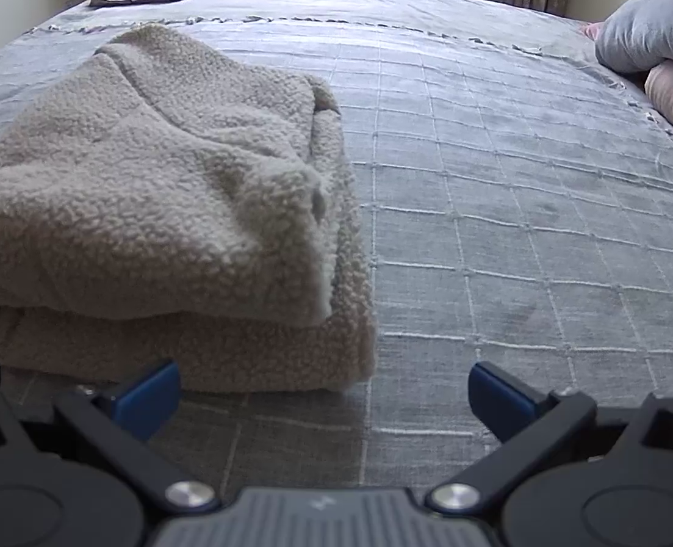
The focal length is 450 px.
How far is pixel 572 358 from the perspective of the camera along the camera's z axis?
0.281 meters

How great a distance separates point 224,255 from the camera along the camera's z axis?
0.163 metres

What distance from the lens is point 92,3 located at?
994 millimetres

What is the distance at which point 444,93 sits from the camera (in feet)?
1.968

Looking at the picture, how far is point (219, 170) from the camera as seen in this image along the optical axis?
20.8cm

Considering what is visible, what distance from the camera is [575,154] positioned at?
0.507 meters

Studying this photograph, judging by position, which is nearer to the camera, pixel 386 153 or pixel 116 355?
pixel 116 355

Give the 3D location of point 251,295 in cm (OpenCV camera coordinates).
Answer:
(-3.1, 0.8, 16.1)

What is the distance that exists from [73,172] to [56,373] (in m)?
0.124

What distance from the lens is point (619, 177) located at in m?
0.482

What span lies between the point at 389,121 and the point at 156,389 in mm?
465

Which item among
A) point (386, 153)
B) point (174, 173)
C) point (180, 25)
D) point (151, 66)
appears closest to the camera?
point (174, 173)

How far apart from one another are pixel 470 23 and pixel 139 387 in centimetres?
118.9

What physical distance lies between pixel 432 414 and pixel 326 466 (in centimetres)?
6.9

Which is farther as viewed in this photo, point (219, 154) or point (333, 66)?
point (333, 66)

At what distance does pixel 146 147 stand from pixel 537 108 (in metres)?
0.592

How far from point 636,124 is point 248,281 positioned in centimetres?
76.7

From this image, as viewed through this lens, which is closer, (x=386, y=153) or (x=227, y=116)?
(x=227, y=116)

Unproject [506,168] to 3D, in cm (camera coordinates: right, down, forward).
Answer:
(18.4, -11.2, 45.7)

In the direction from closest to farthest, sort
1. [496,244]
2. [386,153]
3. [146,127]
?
[146,127], [496,244], [386,153]

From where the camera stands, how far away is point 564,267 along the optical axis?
34.8 cm

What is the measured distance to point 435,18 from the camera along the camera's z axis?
0.993 metres

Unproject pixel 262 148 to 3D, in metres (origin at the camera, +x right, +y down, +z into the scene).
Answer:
(-0.037, -0.062, 0.217)
